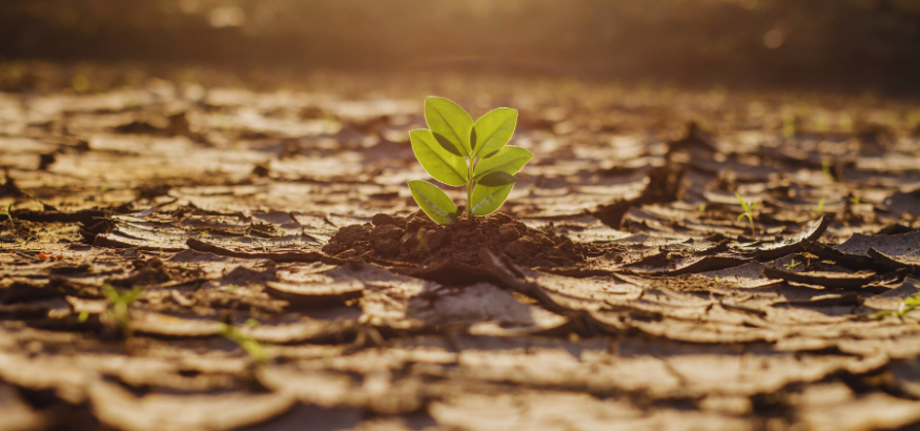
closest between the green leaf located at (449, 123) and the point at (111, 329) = point at (111, 329)
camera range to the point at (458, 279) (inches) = 18
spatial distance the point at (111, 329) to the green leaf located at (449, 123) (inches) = 9
